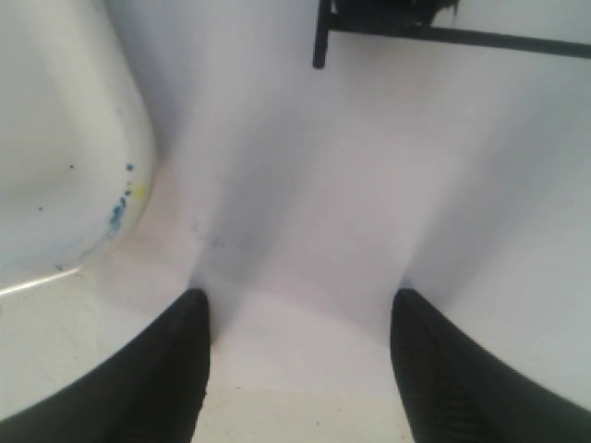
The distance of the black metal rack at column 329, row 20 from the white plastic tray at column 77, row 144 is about 0.065 metres.
